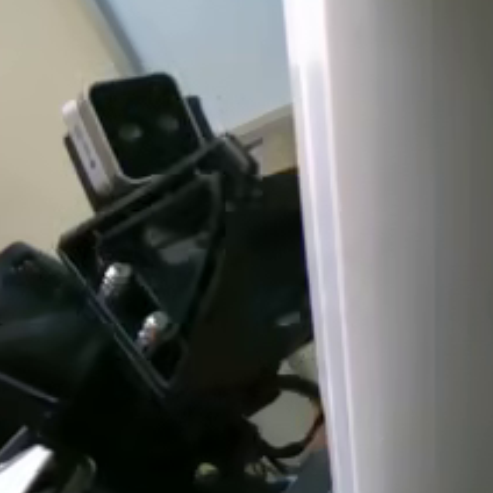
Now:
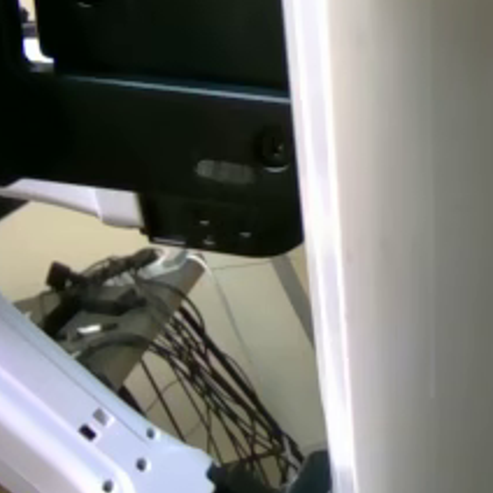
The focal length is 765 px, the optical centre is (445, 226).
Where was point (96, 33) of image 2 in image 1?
moved
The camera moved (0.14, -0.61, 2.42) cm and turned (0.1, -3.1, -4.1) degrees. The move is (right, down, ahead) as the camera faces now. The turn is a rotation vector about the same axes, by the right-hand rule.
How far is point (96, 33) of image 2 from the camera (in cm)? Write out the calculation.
Same point in image 1: it moved, so can't triangulate
Estimated depth: about 12.8 cm
